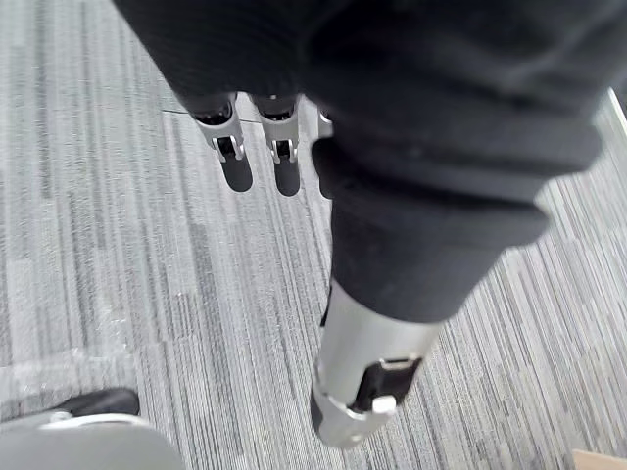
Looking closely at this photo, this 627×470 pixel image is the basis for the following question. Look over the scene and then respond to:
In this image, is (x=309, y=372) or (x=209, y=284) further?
(x=309, y=372)

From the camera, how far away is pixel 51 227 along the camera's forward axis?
0.49m

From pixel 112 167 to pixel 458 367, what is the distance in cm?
98.6

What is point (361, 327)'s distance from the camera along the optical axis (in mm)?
61

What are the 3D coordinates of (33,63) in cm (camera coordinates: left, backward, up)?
(52.5, -53.0, 32.9)

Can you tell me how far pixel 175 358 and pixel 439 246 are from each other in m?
0.59

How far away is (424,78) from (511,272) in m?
1.33

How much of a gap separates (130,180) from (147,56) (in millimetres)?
298

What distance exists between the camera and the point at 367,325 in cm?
6.0

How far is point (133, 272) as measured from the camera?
0.53 m

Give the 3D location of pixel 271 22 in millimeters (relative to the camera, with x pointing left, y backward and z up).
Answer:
(7, -43, 32)

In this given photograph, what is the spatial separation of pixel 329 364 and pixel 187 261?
0.56m

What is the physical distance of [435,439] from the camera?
0.76 m

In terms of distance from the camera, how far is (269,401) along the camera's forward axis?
1.912ft

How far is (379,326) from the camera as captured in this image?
0.193 ft

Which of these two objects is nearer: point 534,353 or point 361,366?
point 361,366

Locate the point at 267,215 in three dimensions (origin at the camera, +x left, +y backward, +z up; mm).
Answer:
(125, -680, 65)

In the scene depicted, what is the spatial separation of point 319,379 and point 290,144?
0.12 meters

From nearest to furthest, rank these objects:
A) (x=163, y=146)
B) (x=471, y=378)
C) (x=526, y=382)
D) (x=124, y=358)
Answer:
(x=124, y=358)
(x=163, y=146)
(x=471, y=378)
(x=526, y=382)

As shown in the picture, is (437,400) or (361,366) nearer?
(361,366)

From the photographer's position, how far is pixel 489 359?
0.95m

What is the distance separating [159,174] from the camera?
58.8 centimetres

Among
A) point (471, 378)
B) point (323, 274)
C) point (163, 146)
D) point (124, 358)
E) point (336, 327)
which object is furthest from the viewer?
point (471, 378)
